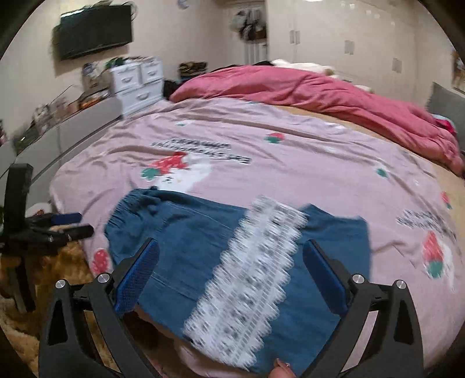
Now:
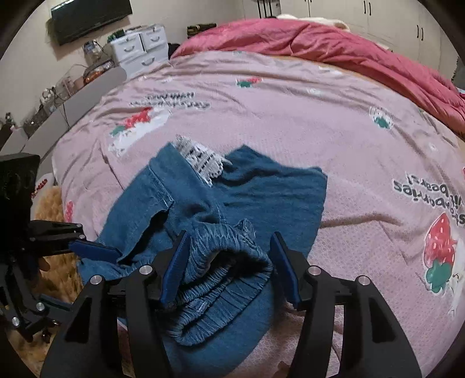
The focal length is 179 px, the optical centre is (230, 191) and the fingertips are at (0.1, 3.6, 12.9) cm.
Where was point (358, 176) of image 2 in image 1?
[376, 218]
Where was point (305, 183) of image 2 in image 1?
[356, 226]
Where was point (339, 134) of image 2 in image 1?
[357, 187]
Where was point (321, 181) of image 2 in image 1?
[364, 224]
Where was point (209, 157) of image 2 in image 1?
[293, 212]
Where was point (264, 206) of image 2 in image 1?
[337, 244]
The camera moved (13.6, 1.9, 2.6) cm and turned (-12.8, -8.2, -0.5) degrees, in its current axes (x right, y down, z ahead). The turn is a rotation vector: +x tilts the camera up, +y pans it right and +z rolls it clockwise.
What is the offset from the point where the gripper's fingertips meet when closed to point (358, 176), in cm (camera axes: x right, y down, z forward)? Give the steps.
Same point in image 1: (376, 218)
Lens distortion: too large to triangulate
Estimated depth: about 17.7 cm
Right of the camera: about 15.6 cm
Down from the camera: about -1.9 cm
From the fingertips = (right, down, depth) - fingertips = (15.6, -1.9, 17.7) - (0.1, 3.6, 12.9) = (15.5, -5.5, 4.8) cm
Between the fingers? no
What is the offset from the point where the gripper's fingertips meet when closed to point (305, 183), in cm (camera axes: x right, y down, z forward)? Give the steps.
Same point in image 1: (356, 226)
Lens distortion: too large to triangulate
Estimated depth: about 14.6 cm
Right of the camera: about 6.5 cm
Down from the camera: about -0.7 cm
From the fingertips = (right, down, depth) - fingertips = (6.5, -0.7, 14.6) - (0.1, 3.6, 12.9) = (6.4, -4.3, 1.7) cm
Between the fingers? no
